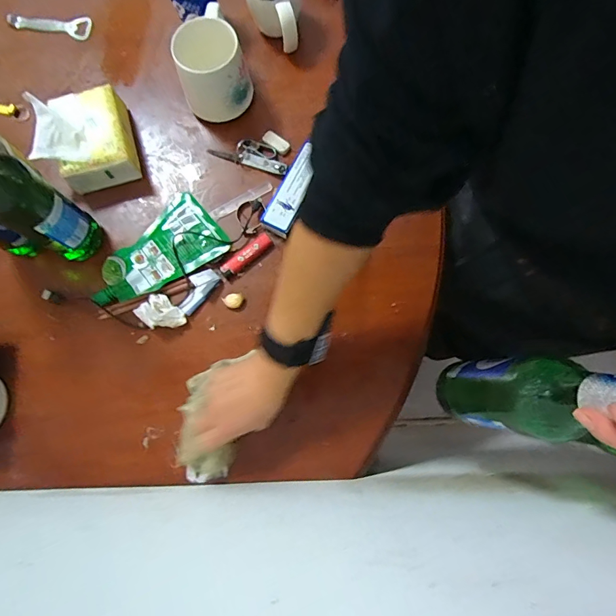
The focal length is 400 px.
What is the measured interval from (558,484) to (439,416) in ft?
2.51

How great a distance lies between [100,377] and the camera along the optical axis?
1.712 feet

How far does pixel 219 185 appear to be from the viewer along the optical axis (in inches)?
22.72

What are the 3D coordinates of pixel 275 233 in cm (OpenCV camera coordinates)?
(-4.5, -10.4, 55.3)

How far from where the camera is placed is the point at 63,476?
0.50 m

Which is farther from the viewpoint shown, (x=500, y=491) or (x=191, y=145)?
(x=191, y=145)

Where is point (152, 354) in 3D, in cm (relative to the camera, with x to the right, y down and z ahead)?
(-20.6, 6.2, 52.3)

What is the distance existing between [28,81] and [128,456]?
22.56 inches

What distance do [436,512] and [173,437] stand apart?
32.2cm

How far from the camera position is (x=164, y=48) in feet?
2.11

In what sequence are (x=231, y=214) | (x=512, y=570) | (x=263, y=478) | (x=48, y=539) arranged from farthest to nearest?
(x=231, y=214) > (x=263, y=478) > (x=48, y=539) > (x=512, y=570)

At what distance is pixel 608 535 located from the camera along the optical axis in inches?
11.43

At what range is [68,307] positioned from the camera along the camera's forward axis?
1.774 feet

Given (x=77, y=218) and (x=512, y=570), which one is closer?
(x=512, y=570)

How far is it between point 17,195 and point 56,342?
0.20m

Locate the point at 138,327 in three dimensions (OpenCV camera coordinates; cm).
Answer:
(-22.8, 2.6, 53.3)

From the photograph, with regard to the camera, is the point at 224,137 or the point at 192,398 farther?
the point at 224,137

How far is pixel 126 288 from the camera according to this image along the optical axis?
53.7 centimetres

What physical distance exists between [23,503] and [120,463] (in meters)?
0.10

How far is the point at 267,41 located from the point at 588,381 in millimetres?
637

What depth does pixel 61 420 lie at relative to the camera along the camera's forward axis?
51.3cm

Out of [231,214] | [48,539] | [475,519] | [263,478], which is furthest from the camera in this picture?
[231,214]

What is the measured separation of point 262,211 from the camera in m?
0.56
